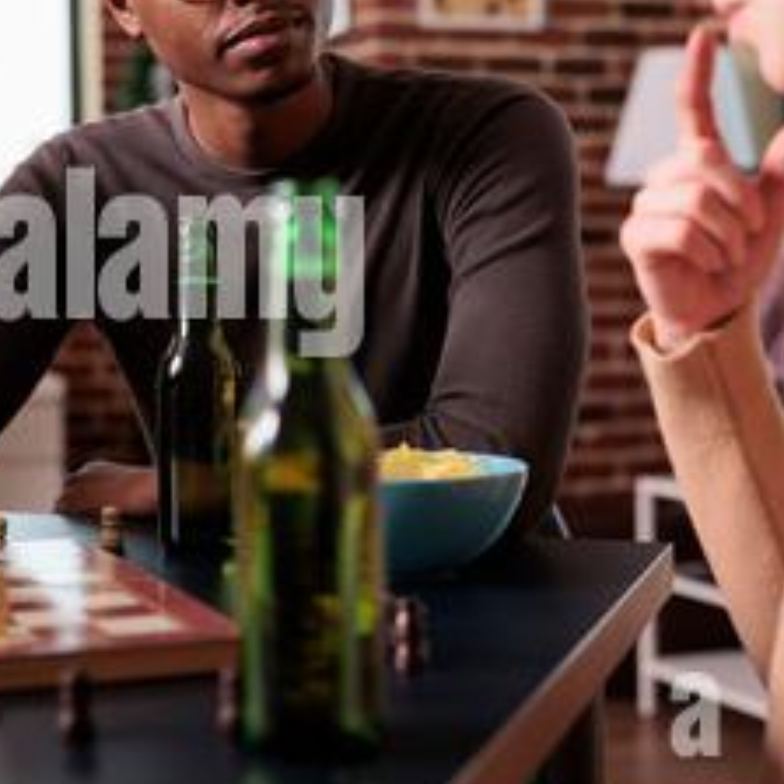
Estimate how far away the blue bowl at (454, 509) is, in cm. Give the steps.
Edges: (379, 487), (527, 487)
Physical size: about 10.4 cm
Size in the image = 527 - 379 = 148 px
Focal length: about 1650 px
Depth = focal length * physical size / size in the image = 1650 * 10.4 / 148 = 115.9 cm
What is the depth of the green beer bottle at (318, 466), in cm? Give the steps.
Edges: (285, 184), (318, 755)
Physical size: about 26.3 cm
Size in the image = sqrt((318 - 285)^2 + (755 - 184)^2) = 572 px
Depth = focal length * physical size / size in the image = 1650 * 26.3 / 572 = 75.9 cm
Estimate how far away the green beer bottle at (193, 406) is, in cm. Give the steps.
Edges: (198, 214), (198, 556)
Physical size: about 27.9 cm
Size in the image = 556 - 214 = 342 px
Depth = focal length * physical size / size in the image = 1650 * 27.9 / 342 = 134.6 cm
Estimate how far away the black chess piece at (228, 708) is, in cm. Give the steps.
Edges: (227, 668), (227, 738)
Physical size: about 3.4 cm
Size in the image = 738 - 668 = 70 px
Depth = focal length * physical size / size in the image = 1650 * 3.4 / 70 = 80.1 cm
